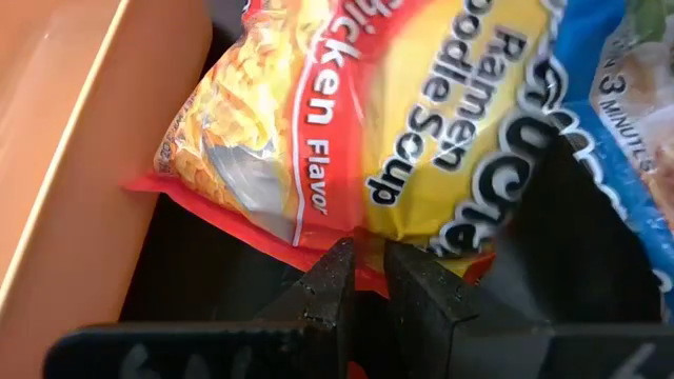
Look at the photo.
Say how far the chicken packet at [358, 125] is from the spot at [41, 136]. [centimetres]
Approximately 17.3 centimetres
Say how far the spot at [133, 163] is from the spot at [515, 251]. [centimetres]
Approximately 13.0 centimetres
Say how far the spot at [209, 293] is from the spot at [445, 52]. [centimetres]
Approximately 10.9 centimetres
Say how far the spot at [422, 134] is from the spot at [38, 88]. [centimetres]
Approximately 20.5 centimetres
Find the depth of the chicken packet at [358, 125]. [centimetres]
Approximately 8.1 centimetres
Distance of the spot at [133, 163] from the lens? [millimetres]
Approximately 120 millimetres
